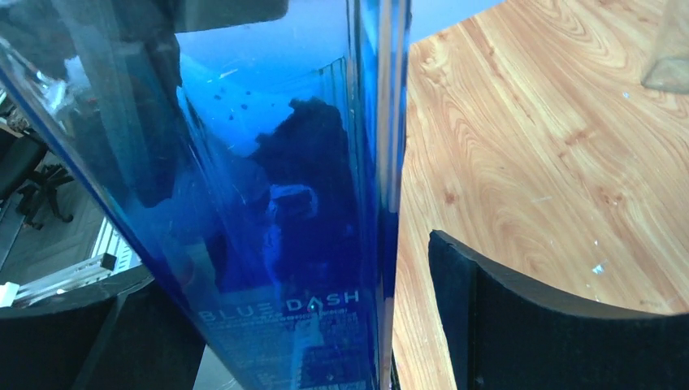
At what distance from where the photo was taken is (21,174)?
2.289 metres

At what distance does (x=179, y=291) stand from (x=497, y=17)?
0.676 metres

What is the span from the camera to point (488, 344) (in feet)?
0.289

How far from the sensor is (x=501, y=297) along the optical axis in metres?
0.081

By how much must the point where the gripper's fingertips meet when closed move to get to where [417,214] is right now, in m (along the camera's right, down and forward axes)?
(0.107, 0.009, 0.315)

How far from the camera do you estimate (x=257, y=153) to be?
63 mm

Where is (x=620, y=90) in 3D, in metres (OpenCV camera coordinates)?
(0.350, -0.128, 0.434)

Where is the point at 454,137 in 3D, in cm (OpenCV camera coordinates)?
(16.4, -8.0, 50.4)

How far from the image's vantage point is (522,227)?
39.9 cm

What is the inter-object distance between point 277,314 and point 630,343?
0.234 ft

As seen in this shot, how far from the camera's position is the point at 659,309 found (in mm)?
312

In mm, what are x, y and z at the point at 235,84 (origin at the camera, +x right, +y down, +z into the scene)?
(-17, -17, 56)

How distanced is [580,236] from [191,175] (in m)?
0.418

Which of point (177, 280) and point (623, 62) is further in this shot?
point (623, 62)

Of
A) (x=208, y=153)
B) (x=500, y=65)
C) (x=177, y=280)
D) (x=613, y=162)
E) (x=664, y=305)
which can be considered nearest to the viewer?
(x=208, y=153)

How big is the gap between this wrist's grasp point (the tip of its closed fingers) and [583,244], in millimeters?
340

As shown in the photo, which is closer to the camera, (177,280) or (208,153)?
(208,153)

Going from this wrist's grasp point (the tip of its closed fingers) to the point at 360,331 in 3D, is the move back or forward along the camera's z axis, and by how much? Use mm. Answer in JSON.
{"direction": "back", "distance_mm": 52}

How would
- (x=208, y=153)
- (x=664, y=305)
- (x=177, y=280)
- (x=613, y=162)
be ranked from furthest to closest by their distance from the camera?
(x=613, y=162) > (x=664, y=305) > (x=177, y=280) > (x=208, y=153)

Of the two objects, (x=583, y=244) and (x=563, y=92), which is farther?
(x=563, y=92)

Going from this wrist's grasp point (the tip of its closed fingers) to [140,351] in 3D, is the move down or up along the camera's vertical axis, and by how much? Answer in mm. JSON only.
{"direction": "down", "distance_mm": 19}

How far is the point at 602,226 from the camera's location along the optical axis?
36.5 cm

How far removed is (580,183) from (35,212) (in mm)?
3344

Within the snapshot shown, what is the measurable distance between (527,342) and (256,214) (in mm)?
60

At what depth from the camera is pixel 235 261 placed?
79 millimetres

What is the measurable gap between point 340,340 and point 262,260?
1.46 inches

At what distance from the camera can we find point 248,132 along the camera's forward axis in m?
0.061
